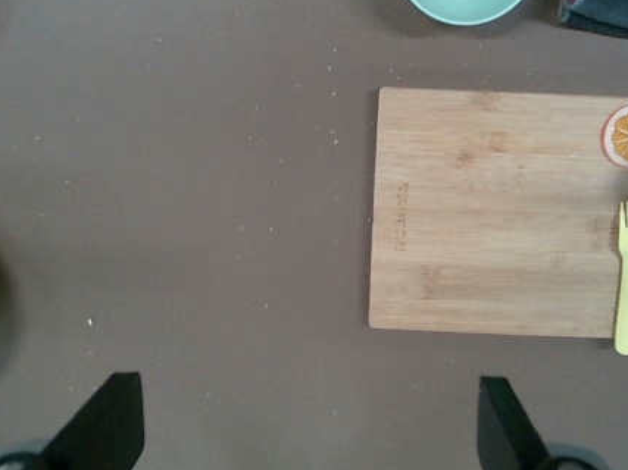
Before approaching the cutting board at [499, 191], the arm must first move 5.9 inches right and 0.4 inches up.
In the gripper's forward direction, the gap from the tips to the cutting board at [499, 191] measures 14.5 inches.
